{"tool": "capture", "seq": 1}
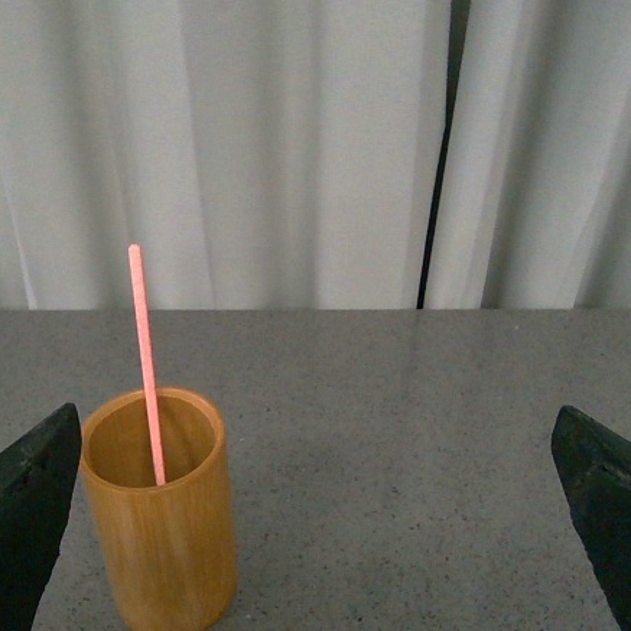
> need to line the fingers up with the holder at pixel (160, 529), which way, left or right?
left
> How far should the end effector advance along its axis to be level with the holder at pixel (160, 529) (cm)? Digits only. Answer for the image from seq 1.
11.0
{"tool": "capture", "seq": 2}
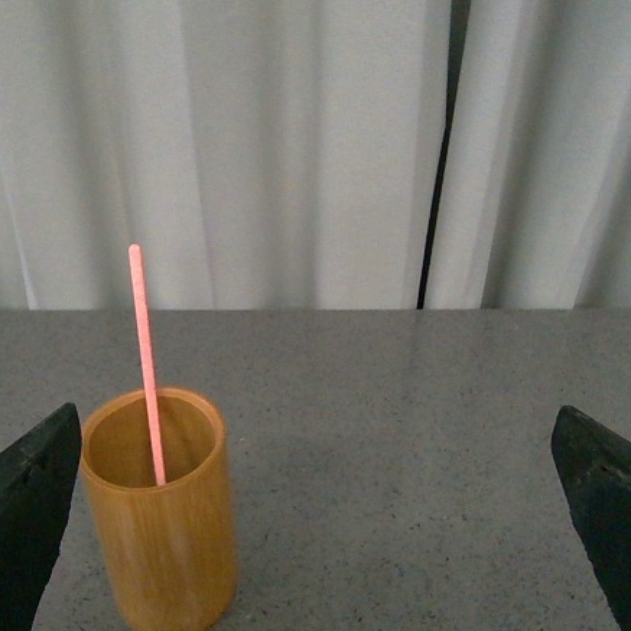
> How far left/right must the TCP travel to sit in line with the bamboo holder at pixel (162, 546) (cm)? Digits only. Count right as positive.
-5.6
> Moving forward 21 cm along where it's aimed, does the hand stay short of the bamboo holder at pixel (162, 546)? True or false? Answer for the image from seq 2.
false
